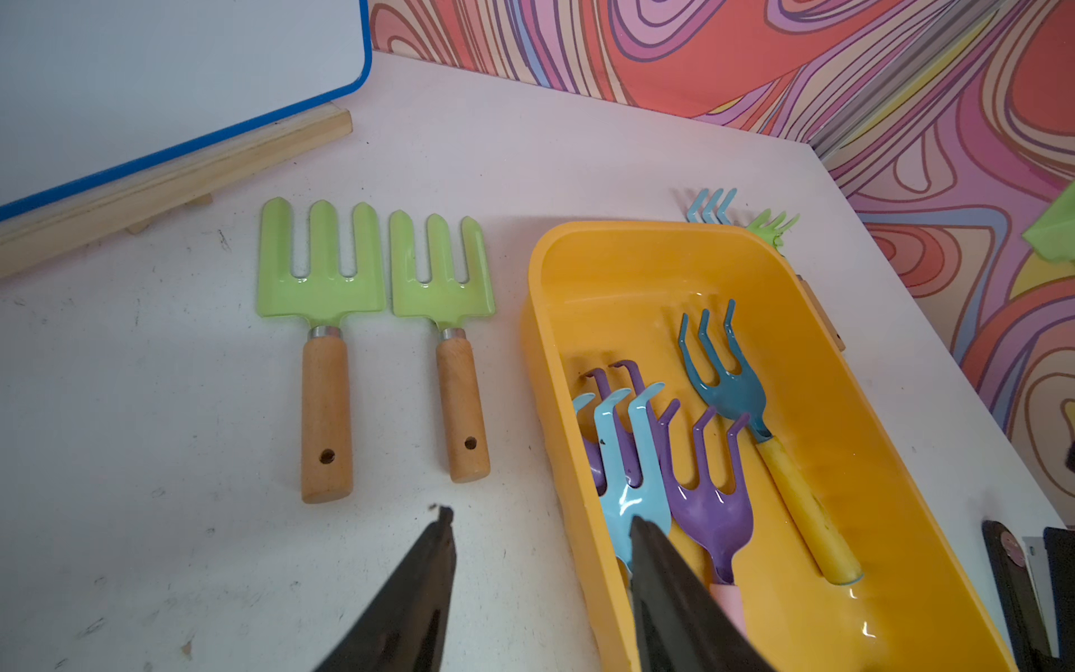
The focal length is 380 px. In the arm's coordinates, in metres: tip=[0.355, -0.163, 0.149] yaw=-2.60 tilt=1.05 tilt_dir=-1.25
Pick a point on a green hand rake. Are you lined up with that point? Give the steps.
Green hand rake: pixel (319, 297)
Where the gripper would land if lowered vertically: (450, 557)
Offset right in the image ≈ -0.097 m
Offset up in the image ≈ 0.130 m
Image right, in the arm's axes = (cos(yaw), sin(yaw)) = (cos(-2.60), sin(-2.60)) = (-0.857, -0.516)
Image up, in the arm's axes = (-sin(yaw), cos(yaw)) = (0.516, -0.857)
Move = offset right * image right + offset up * image up = -0.097 * (-0.857, -0.516) + 0.130 * (0.516, -0.857) = (0.150, -0.061) m
Target = tip + move = (0.355, -0.163) + (0.150, -0.061) = (0.505, -0.224) m
Length of the move = sqrt(0.150^2 + (-0.061)^2) = 0.162 m
Lined up (within 0.02 m)? 0.162 >= 0.02, so no
